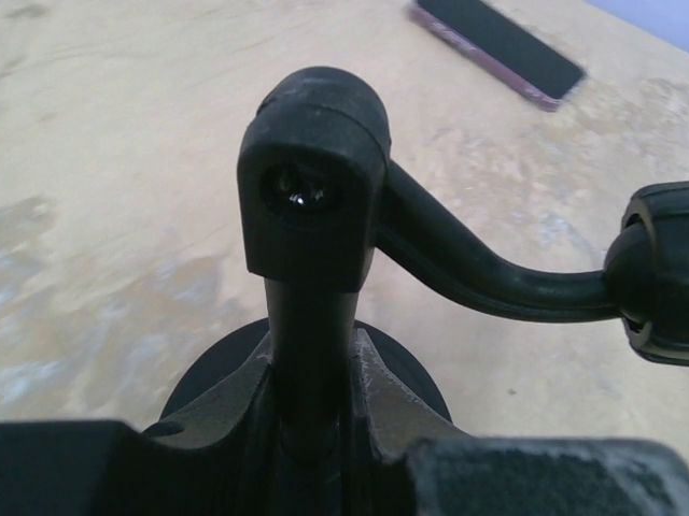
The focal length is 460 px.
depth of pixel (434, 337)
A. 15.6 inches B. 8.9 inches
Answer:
B.
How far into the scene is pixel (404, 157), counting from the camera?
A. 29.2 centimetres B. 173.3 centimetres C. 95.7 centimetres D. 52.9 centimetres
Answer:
A.
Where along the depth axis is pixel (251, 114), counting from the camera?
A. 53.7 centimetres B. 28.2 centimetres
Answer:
B.
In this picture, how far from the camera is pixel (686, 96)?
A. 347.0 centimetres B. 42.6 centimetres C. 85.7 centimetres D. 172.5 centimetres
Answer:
B.
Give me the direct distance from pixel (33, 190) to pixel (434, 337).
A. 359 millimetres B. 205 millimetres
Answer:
B.
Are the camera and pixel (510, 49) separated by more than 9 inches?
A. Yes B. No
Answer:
A.
